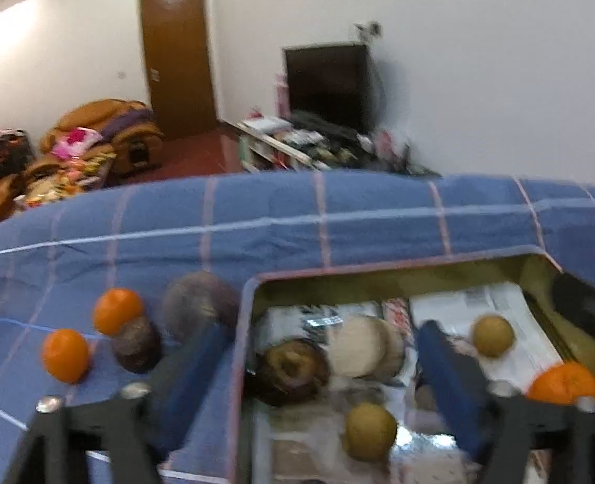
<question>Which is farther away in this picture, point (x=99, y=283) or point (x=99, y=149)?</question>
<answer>point (x=99, y=149)</answer>
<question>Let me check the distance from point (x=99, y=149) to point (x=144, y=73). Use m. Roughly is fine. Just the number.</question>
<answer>1.44</answer>
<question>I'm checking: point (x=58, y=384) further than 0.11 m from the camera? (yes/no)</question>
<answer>yes</answer>
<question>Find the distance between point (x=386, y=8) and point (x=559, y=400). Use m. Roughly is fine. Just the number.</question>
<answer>1.58</answer>
